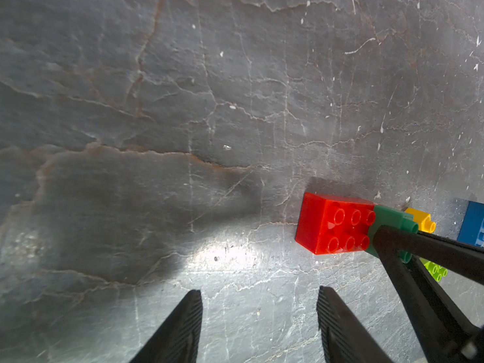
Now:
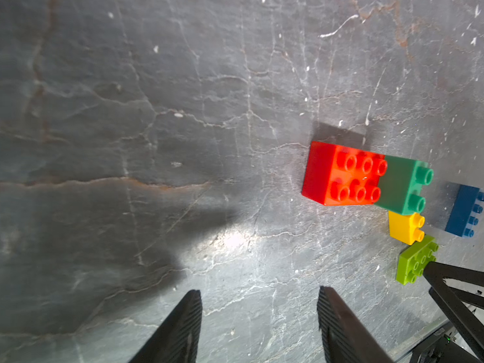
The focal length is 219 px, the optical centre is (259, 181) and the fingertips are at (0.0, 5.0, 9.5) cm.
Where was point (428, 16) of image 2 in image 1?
[434, 43]
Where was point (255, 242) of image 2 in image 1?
[283, 227]
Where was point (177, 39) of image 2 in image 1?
[237, 47]
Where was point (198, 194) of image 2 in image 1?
[241, 176]
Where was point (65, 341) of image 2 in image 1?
[127, 292]
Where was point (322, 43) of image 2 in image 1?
[345, 59]
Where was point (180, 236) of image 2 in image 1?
[224, 211]
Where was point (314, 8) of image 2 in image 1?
[340, 30]
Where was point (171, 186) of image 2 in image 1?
[221, 165]
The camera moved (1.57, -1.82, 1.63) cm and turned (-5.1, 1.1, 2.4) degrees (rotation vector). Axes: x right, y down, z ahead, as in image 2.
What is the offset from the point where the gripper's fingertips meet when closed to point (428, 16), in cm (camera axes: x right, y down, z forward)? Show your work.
Match in image 1: (434, 43)
Lens distortion: small
Corrected for the turn = (434, 43) rotated by (5.1, -1.1, -2.4) degrees = (432, 9)
Disparity in y = 9 - 16 = -7 px, too small to triangulate
Estimated depth: about 16.7 cm
Right of the camera: about 12.9 cm
Down from the camera: about -11.7 cm
From the fingertips = (right, down, depth) - fingertips = (12.9, -11.7, 16.7) - (0.0, 5.0, 9.5) = (12.9, -16.7, 7.2) cm
Between the fingers? no
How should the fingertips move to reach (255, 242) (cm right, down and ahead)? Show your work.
Match in image 1: (283, 227)
Lens distortion: small
Corrected for the turn = (283, 227) rotated by (5.1, -1.1, -2.4) degrees = (280, 206)
Disparity in y = 206 - 242 = -36 px
Pixels from centre = 206 - 181 = 25 px
Depth = (focal length * move down - pixels from centre * move ahead) / disparity = (219 * (-1.82) - 25 * 1.63) / (-36) = (-398.58 - 40.75) / (-36) = -439.33 / (-36) = 12.2 cm
Right of the camera: about -0.2 cm
Down from the camera: about 3.2 cm
From the fingertips = (right, down, depth) - fingertips = (-0.2, 3.2, 12.2) - (0.0, 5.0, 9.5) = (-0.2, -1.8, 2.7) cm
Between the fingers? no
